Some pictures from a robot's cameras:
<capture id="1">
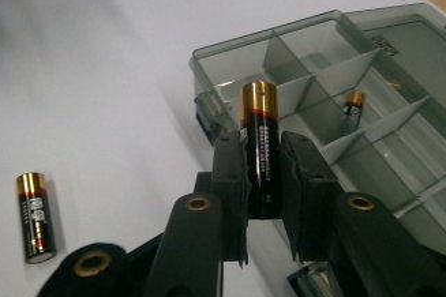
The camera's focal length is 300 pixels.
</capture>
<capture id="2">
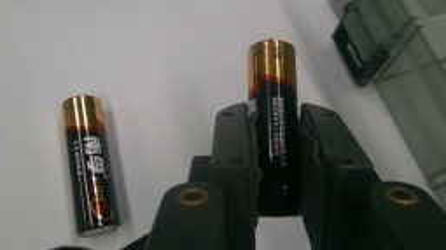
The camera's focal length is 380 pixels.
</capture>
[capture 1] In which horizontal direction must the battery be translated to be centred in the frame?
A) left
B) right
B)
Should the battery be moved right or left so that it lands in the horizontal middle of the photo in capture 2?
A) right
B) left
A)
